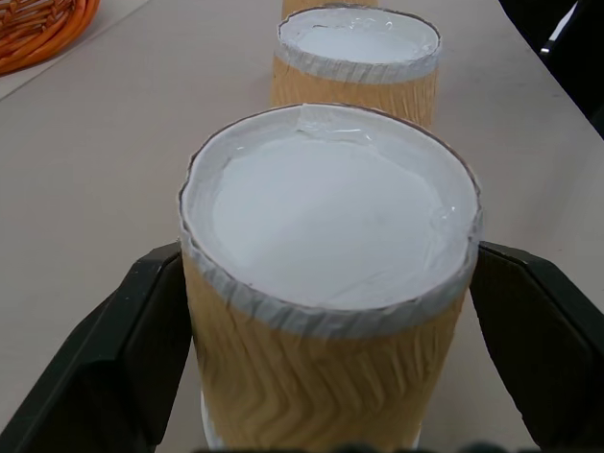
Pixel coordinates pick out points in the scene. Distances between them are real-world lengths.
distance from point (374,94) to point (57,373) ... 9.7 cm
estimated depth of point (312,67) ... 10.7 cm
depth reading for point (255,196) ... 7.3 cm
